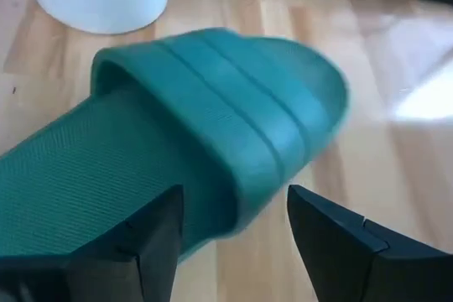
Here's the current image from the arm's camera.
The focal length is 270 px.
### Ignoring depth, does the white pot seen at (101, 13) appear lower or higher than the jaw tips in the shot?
higher

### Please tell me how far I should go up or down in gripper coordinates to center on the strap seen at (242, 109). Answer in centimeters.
up: 3.0 centimeters

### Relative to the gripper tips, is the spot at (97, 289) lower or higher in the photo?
lower

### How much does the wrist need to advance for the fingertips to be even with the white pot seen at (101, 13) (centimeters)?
~11.6 centimeters

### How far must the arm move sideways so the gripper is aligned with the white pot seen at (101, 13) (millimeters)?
left: 92 millimeters

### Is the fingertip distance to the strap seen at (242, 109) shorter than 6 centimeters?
yes

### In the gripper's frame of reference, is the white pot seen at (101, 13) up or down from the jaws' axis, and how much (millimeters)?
up: 80 millimeters

